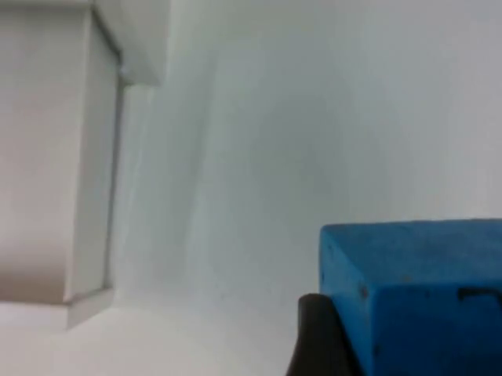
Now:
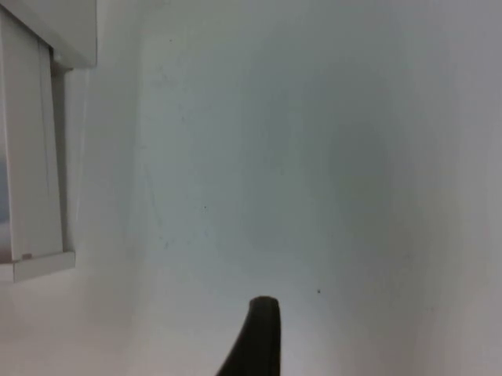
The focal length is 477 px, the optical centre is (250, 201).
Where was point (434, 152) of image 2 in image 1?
out of view
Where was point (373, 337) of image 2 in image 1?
out of view
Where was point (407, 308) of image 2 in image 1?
out of view
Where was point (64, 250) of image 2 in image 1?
[104, 286]
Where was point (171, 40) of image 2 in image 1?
[247, 69]
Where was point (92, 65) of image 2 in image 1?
[160, 82]
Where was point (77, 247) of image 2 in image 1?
[117, 284]
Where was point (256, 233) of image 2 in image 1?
hidden
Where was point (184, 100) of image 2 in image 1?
[256, 136]
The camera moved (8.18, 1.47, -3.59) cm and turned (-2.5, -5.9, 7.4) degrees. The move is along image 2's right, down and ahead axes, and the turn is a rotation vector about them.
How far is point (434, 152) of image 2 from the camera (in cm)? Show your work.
In image 1: out of view, so can't triangulate
Estimated depth ≈ 33.8 cm
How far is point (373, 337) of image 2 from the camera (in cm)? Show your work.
In image 1: out of view, so can't triangulate
Estimated depth ≈ 32.4 cm
